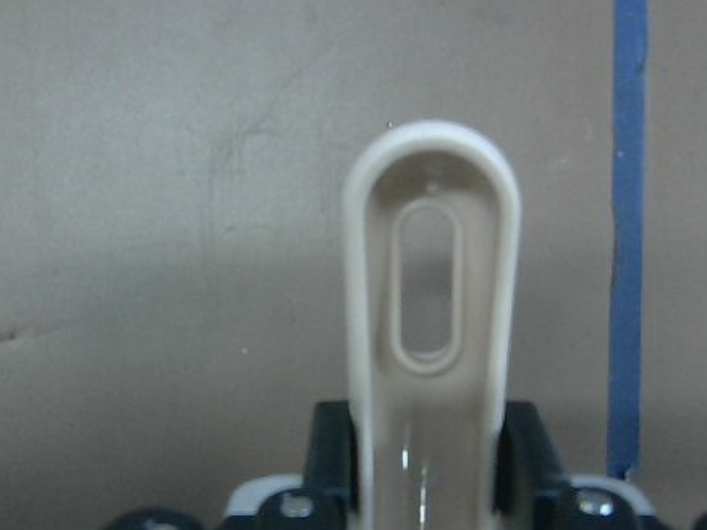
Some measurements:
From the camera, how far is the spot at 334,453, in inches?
Approx. 5.1 in
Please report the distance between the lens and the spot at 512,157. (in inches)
Approx. 9.3 in
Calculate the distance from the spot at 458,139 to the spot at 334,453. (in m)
Approx. 0.059 m
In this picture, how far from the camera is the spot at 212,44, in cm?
Approx. 24.3 cm
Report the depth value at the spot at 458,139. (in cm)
Approx. 13.2 cm
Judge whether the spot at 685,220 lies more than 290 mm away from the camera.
No
